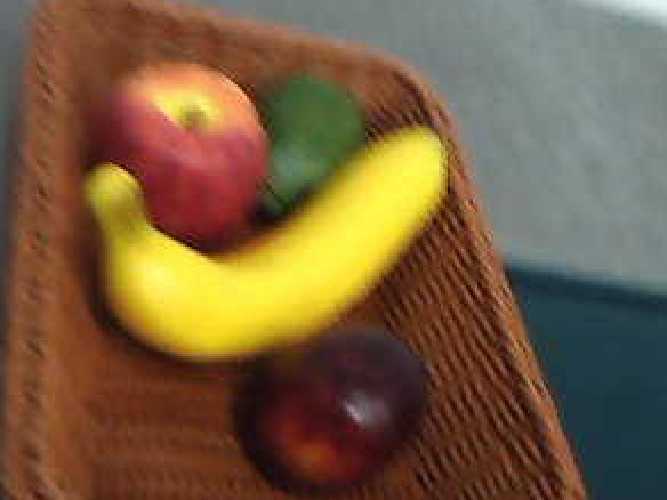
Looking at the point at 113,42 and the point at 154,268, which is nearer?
the point at 154,268

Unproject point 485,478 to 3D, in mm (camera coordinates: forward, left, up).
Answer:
(385, -57, -86)

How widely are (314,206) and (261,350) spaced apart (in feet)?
0.243

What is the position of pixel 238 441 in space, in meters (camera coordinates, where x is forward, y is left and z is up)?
(0.389, 0.036, -0.072)

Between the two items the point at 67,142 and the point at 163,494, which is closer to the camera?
the point at 163,494

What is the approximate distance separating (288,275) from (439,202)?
102 mm

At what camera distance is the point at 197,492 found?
36.7 centimetres

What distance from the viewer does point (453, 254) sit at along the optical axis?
1.478 feet

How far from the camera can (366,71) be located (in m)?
0.511

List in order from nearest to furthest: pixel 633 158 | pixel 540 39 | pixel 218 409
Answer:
pixel 218 409, pixel 633 158, pixel 540 39

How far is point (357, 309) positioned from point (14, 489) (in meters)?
0.206

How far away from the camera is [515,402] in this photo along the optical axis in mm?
389

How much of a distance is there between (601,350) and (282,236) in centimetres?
19.2

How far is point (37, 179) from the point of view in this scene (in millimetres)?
376

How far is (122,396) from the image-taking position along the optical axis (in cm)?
38.4

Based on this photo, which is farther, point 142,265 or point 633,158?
point 633,158

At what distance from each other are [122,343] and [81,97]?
11.3cm

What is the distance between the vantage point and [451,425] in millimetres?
408

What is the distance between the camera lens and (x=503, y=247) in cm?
55.3

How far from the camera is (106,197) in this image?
337 mm

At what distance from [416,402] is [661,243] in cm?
31.5

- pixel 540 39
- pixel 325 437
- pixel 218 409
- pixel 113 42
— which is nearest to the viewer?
pixel 325 437

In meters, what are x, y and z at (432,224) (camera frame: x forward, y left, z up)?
(0.469, -0.045, 0.011)
